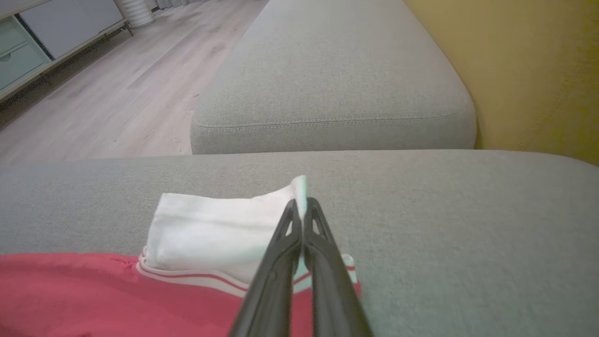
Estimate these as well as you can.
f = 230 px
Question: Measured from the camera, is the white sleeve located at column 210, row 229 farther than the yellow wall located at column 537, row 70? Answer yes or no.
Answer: no

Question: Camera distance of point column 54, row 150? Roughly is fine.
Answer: roughly 108 centimetres

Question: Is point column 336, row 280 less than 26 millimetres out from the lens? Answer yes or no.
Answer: no

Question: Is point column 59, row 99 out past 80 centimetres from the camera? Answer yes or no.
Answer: yes

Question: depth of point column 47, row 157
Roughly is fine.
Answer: roughly 104 centimetres

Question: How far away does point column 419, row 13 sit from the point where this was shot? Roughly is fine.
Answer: roughly 68 centimetres

